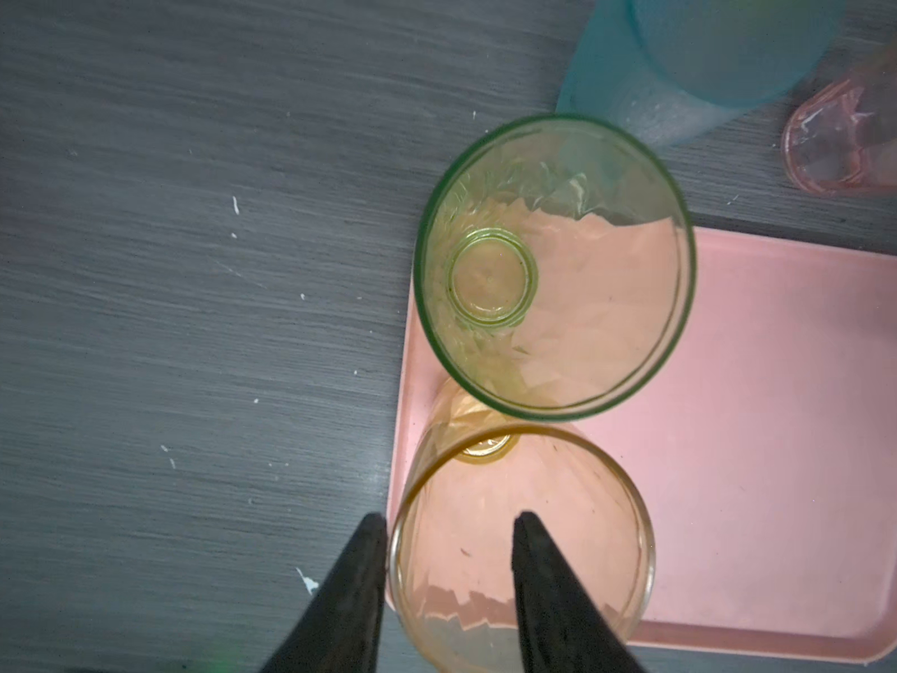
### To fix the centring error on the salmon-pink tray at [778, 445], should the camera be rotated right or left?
right

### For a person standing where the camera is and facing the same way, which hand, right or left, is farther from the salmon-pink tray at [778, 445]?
left

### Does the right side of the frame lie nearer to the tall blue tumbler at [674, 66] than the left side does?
yes

